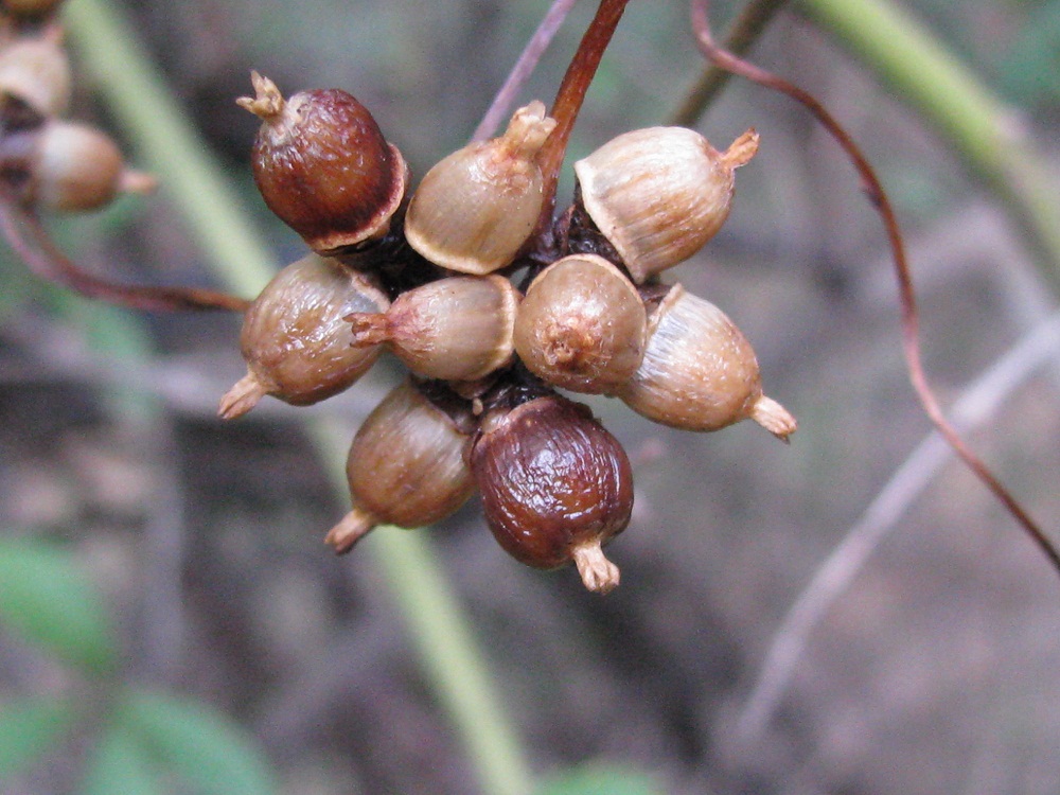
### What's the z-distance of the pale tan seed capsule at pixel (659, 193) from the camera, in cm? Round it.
roughly 6 centimetres

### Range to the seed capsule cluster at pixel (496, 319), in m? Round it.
roughly 0.06 metres

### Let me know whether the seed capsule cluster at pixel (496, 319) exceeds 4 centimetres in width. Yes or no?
no

